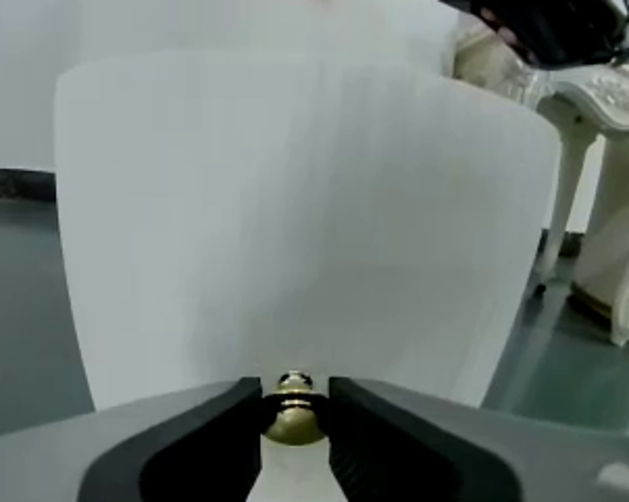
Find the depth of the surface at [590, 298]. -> 20.5 inches
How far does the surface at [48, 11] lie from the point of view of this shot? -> 23.3 inches
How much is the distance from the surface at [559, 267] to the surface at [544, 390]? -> 23.6 inches
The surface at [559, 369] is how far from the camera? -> 14.4 inches
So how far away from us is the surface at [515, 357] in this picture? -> 15.5 inches
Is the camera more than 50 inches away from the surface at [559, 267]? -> No
